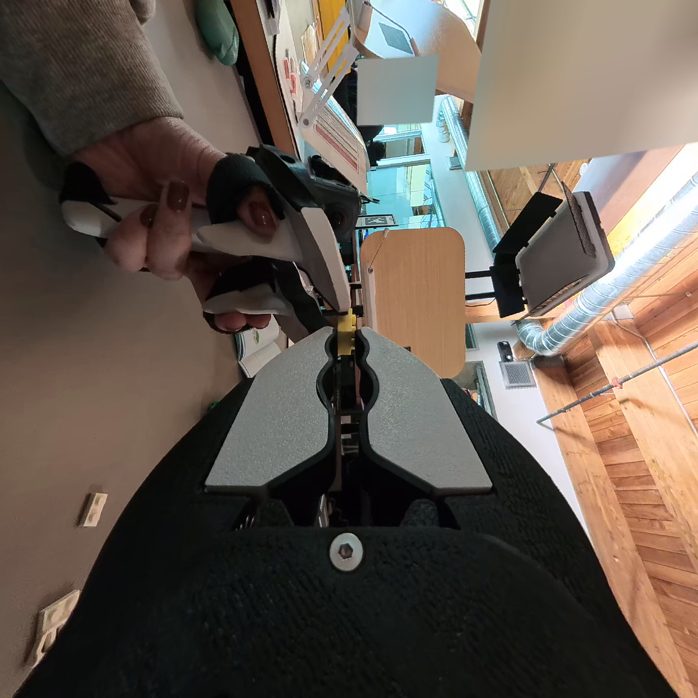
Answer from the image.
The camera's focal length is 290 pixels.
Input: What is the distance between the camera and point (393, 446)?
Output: Estimated at 73 mm.
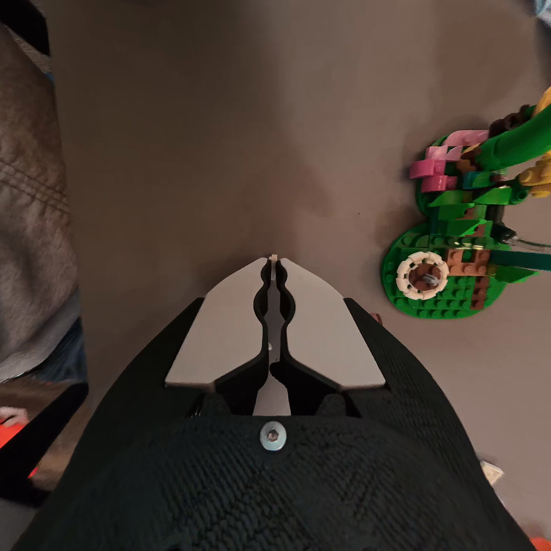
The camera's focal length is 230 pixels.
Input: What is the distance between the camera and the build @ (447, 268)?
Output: Estimated at 131 mm.
